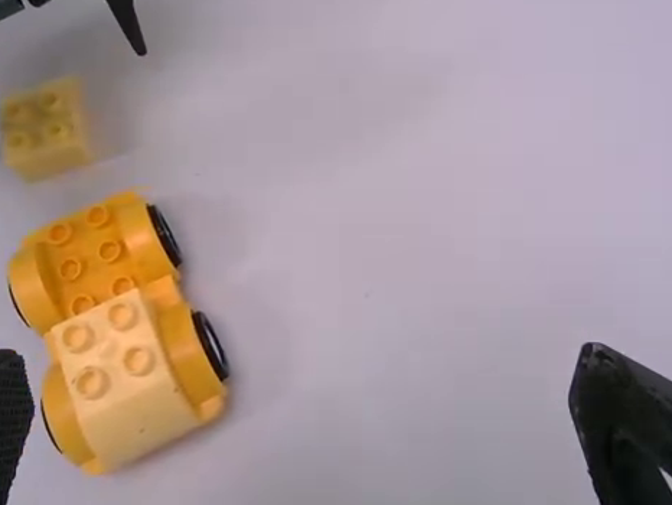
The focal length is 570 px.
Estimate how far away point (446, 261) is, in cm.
23.1
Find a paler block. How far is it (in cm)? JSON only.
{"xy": [121, 374], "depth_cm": 17.8}
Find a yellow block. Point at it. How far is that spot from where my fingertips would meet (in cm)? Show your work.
Where the fingertips would meet: pixel (298, 380), depth ≈ 9.5 cm
Yellow block: pixel (49, 129), depth ≈ 24.5 cm
Forward = object depth − fingertip depth = 24.5 − 9.5 = 15.0 cm
Right of the fingertips ≈ -10.7 cm
Down from the fingertips ≈ -5.4 cm
Straight-line distance = √(forward² + right² + down²) = √(15.0² + (-10.7)² + (-5.4)²) = 19.2 cm
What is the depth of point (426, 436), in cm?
20.3
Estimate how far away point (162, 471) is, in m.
0.202
